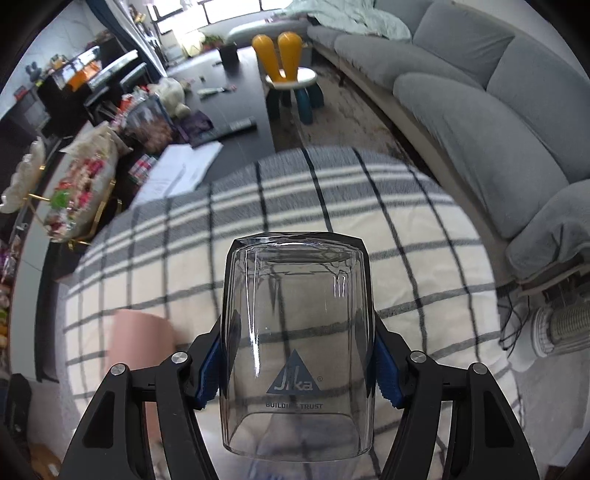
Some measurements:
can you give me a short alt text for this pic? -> a gripper holds a clear container over a round table with a checked cloth, with a grey sofa in the background.
nearer the camera? the surface at 426,178 or the checked cloth located at 424,277 -> It's the checked cloth located at 424,277.
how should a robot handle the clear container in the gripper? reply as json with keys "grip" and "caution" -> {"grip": "hold it by both sides with gentle, even pressure", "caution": "it's see-through and could crack or slip, so move slowly and set it down softly"}
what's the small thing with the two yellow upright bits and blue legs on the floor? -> it looks like a small kid's stool or chair with a yellow back shaped like bunny ears.
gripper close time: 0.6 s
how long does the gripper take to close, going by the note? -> the note says it takes 0.6 s to close.
Need depth of the surface at 399,340 from the camera. Answer in metres. -> Approximately 0.085 metres.
